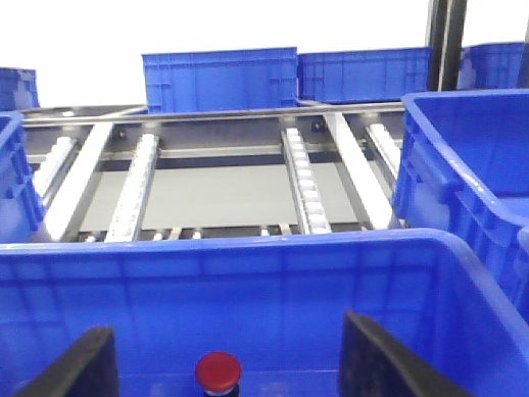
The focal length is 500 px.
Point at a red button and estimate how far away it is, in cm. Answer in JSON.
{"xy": [217, 368], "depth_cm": 42.0}
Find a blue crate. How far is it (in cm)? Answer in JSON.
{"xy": [378, 73], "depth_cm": 172.9}
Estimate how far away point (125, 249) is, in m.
0.42
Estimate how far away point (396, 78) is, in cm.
172.9
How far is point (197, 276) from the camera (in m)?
0.44
